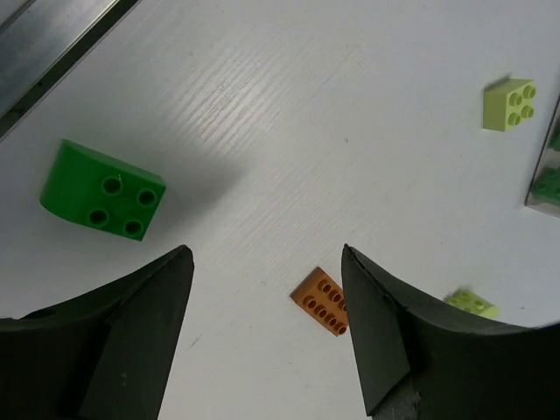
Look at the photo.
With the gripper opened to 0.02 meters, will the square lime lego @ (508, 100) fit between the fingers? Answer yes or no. no
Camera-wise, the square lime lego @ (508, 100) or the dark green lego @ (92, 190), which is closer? the dark green lego
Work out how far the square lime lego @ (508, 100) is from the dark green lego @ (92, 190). 11.6 inches
